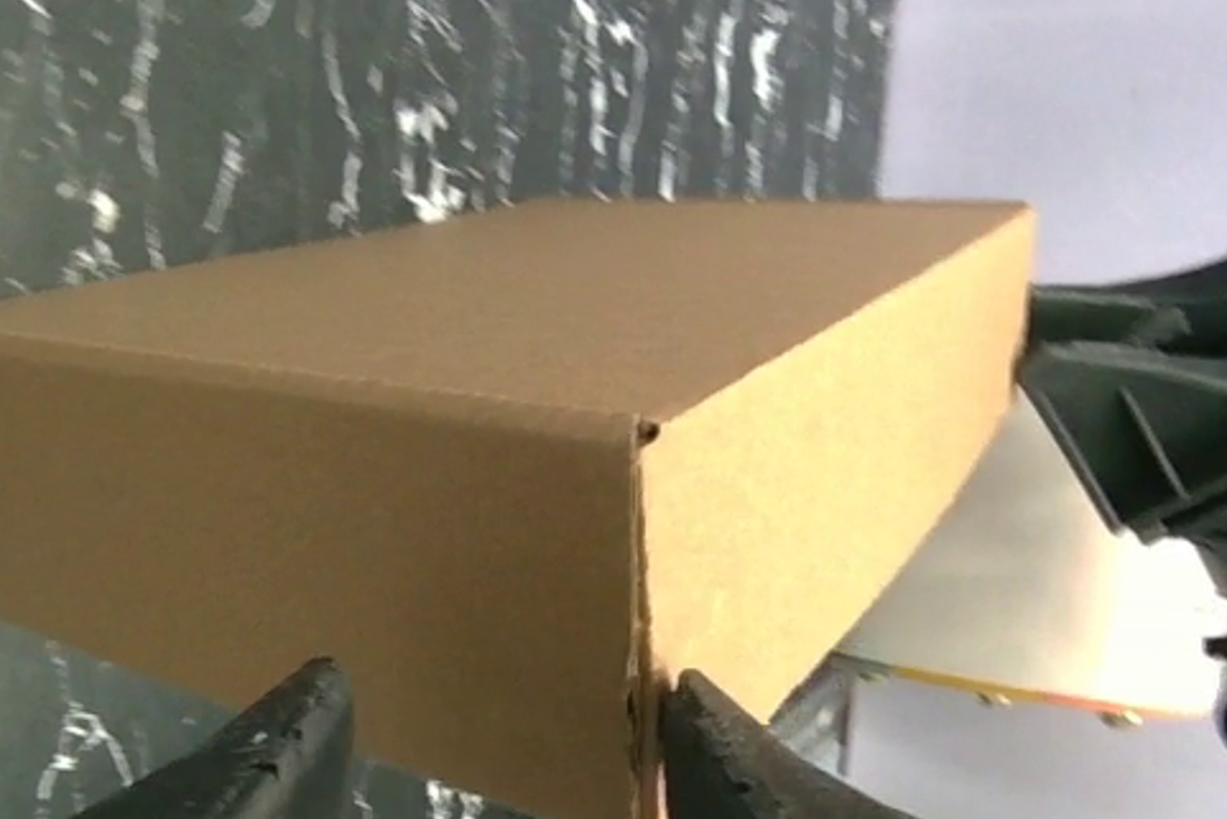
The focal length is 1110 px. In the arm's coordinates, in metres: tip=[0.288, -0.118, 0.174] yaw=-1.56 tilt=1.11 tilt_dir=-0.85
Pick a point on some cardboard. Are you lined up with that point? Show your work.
Cardboard: pixel (531, 455)
Spot straight below the gripper: (476, 662)
Gap right in the picture ≈ -0.003 m
Gap up in the picture ≈ 0.030 m
Picture right, in the arm's axes = (cos(yaw), sin(yaw)) = (cos(-1.56), sin(-1.56)) = (0.011, -1.000)
Picture up, in the arm's axes = (-sin(yaw), cos(yaw)) = (1.000, 0.011)
Move = gap right × picture right + gap up × picture up = -0.003 × (0.011, -1.000) + 0.030 × (1.000, 0.011) = (0.030, 0.003) m
New position = tip + move = (0.288, -0.118) + (0.030, 0.003) = (0.318, -0.115) m
Distance to move = √(0.030² + 0.003²) = 0.030 m
Lined up (within 0.02 m)? 0.030 ≥ 0.02, so no
